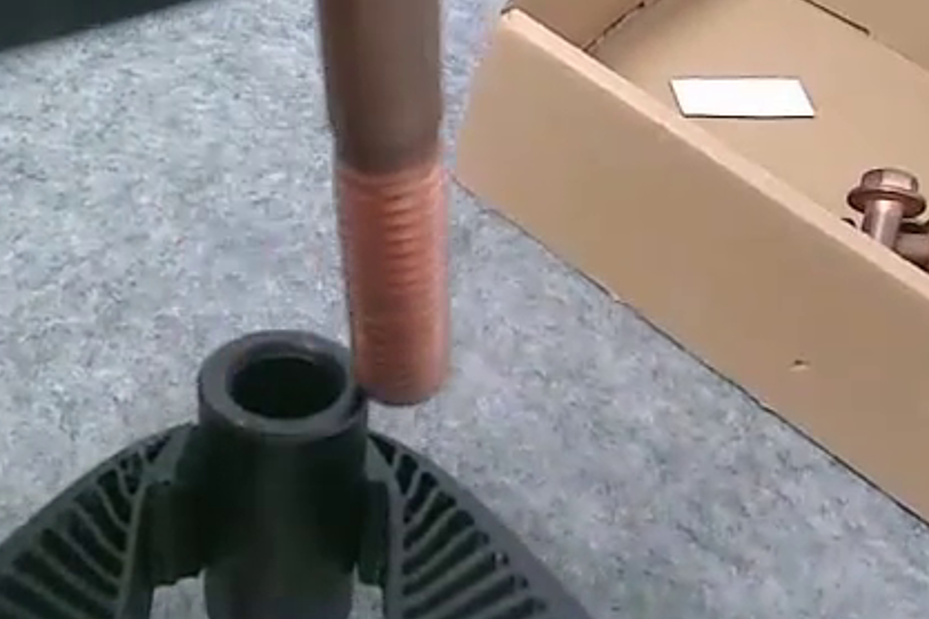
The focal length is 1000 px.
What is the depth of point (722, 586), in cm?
25.8
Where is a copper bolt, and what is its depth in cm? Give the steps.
Position in the image: (885, 197)
Endpoints: (861, 178), (905, 219)
Apparent span = √((905 - 861)² + (219 - 178)²) = 60 px
Actual span ≈ 1.7 cm
Distance from the camera = focal length · actual span / apparent span = 1000 · 1.7 / 60 = 28.3 cm
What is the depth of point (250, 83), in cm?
34.0
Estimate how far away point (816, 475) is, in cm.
28.1
